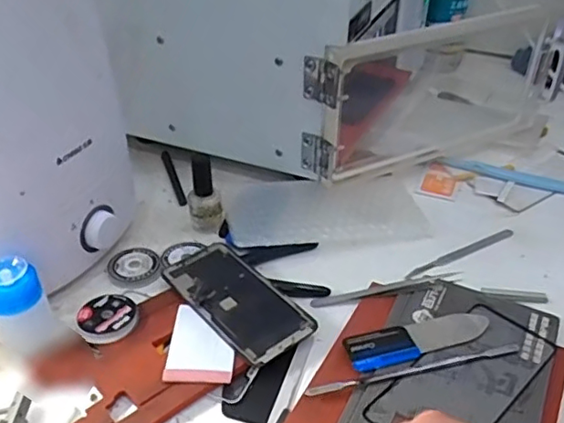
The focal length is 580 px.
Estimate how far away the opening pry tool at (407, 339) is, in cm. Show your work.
Opposite edges: (348, 357), (489, 322)
True size across the view ≈ 11.6 cm
Size in pixels = √((489 - 348)² + (357 - 322)²) = 145 px
Depth = focal length · true size / size in pixels = 580 · 11.6 / 145 = 46.4 cm
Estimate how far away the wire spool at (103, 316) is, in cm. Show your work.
Opposite edges: (75, 318), (139, 318)
True size across the view ≈ 5.2 cm
Size in pixels = 139 - 75 = 64 px
Depth = focal length · true size / size in pixels = 580 · 5.2 / 64 = 47.1 cm
